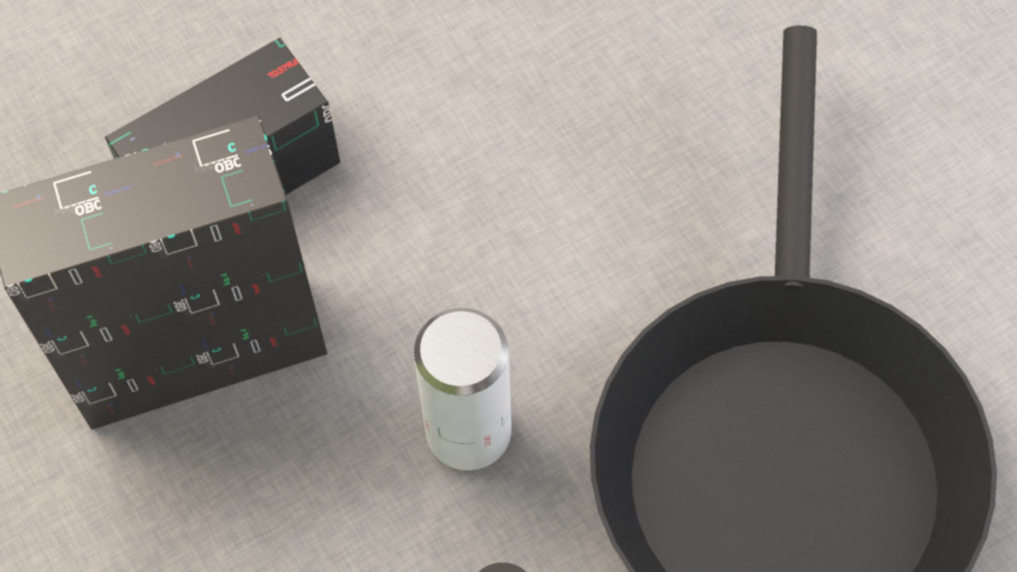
How far off is the box located at (161, 272) from whoever took this picture?
a) 101.8 cm b) 222.4 cm
a
Looking at this photo, what's the depth of the pan located at (791, 415)?
a) 55.5 cm b) 116.0 cm
b
I want to know how far the can located at (464, 388) is from the camera.
a) 226.8 cm b) 103.2 cm
b
In this image, which is closer: the point at (26, 150) or the point at (230, 248)?
a) the point at (230, 248) b) the point at (26, 150)
a
Is the point at (613, 9) nearer the camera than the point at (232, 137) is?
a) Yes b) No
b
How much distance separates the camera from the point at (999, 504)?
a) 160.7 cm b) 113.8 cm
b
